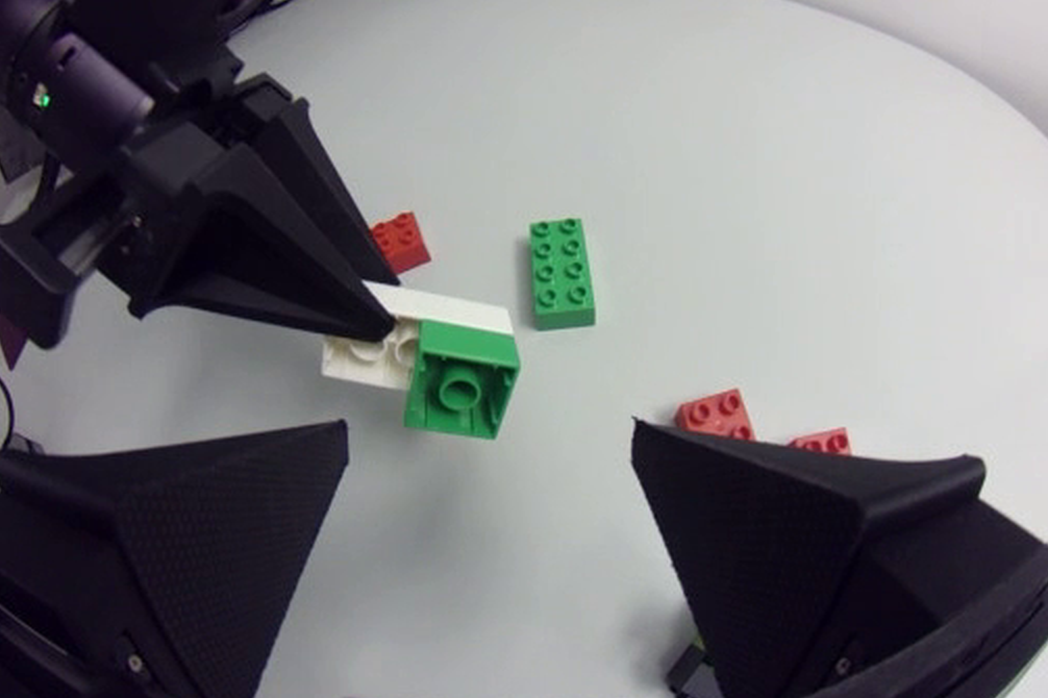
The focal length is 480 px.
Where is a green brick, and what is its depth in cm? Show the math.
Position in the image: (559, 253)
Endpoints: (533, 276), (589, 271)
Apparent span = √((589 - 533)² + (276 - 271)²) = 56 px
Real span ≈ 3.0 cm
Distance from the camera = focal length × real span / apparent span = 480 × 3.0 / 56 = 25.7 cm
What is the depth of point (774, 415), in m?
0.212
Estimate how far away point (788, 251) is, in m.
0.258
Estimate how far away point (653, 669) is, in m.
0.162
